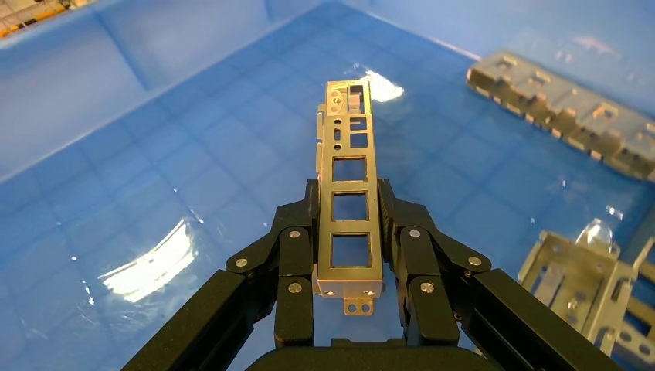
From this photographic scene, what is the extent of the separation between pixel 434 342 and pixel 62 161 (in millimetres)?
309

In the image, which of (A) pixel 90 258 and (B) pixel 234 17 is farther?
(B) pixel 234 17

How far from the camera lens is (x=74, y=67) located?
250 mm

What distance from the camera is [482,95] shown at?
258 mm

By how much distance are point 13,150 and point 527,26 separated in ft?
1.287

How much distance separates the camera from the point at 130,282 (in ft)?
0.663

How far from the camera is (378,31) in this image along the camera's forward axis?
32.3 cm

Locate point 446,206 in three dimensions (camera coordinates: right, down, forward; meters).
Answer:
(0.073, 0.011, 0.207)

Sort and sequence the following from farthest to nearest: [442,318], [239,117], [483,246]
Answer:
[239,117]
[483,246]
[442,318]

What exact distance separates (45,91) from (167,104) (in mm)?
83

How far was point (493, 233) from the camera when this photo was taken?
194 mm

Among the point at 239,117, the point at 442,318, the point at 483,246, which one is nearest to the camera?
the point at 442,318

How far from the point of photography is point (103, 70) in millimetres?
265

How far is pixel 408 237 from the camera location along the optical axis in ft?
0.389

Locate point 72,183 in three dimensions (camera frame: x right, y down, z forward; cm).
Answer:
(-19.5, -0.5, 25.3)

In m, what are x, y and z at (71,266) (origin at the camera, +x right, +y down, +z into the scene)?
(-0.164, 0.049, 0.213)

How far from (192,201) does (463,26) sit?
25.3 cm

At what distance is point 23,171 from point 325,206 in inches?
10.32

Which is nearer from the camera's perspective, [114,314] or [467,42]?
[114,314]

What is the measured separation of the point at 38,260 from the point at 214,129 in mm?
146

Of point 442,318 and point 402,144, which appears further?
point 402,144

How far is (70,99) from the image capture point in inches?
10.23

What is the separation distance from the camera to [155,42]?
27.8 centimetres
